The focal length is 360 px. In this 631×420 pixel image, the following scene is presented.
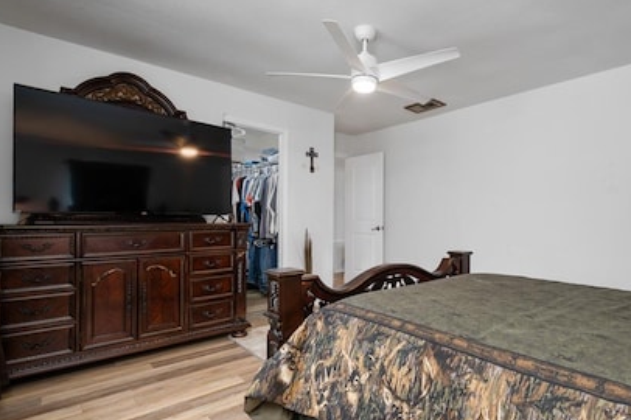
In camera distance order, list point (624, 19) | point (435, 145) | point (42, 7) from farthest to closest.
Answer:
point (435, 145) > point (42, 7) > point (624, 19)

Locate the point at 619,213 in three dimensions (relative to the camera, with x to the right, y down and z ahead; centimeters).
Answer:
(267, 3, 275)

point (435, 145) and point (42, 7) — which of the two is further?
point (435, 145)

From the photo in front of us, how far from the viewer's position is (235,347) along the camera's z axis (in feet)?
9.66

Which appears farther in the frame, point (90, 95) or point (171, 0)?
point (90, 95)

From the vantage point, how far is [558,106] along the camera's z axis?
320 centimetres

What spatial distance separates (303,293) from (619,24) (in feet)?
8.96

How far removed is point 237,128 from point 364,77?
2043 mm

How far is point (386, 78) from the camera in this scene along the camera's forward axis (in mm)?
2372

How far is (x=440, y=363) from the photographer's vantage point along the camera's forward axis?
1.04m

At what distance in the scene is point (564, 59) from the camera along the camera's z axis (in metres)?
2.71

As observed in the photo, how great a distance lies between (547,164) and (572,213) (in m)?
0.55

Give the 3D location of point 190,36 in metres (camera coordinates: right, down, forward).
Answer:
(-0.86, -1.26, 2.80)

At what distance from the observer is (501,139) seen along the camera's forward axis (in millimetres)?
3699

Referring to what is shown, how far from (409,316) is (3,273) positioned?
7.92 feet

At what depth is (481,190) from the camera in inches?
154

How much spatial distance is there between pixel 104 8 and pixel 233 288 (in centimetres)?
214

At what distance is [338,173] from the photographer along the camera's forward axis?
6411mm

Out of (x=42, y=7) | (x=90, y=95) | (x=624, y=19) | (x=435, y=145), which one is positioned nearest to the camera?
(x=624, y=19)

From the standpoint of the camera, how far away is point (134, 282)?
9.07 ft

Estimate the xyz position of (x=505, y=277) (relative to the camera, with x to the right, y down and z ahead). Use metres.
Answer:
(1.20, 0.42, 2.06)

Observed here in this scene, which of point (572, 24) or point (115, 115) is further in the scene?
point (115, 115)

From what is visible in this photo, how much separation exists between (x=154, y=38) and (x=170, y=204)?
4.08 ft
